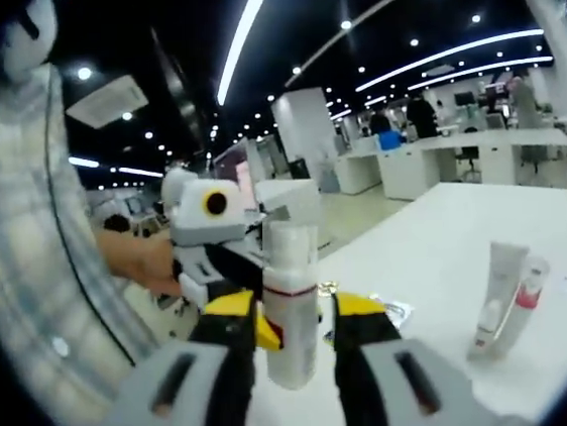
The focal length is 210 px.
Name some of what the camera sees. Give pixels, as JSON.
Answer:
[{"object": "tubes", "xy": [506, 298]}]

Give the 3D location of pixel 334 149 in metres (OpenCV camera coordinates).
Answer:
(0.991, -1.230, 3.929)

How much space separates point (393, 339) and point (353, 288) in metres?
0.447

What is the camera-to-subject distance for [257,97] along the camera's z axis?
14.705ft

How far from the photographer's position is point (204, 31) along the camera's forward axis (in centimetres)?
170.2

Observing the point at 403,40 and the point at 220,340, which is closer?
the point at 220,340

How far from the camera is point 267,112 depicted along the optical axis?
534.3 cm

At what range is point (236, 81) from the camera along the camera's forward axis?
3409mm

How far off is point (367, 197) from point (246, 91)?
3.312 meters

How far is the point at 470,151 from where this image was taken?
2049mm

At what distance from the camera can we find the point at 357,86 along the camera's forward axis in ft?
15.974

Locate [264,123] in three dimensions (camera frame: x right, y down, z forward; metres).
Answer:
(-0.539, -2.465, 5.494)

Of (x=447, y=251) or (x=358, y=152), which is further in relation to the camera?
(x=358, y=152)

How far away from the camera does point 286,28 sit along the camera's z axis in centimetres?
213.3

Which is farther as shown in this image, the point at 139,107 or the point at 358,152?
the point at 358,152

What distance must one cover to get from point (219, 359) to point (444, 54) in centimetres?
559.5

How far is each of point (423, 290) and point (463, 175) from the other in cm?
341.8

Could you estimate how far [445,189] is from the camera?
779 mm
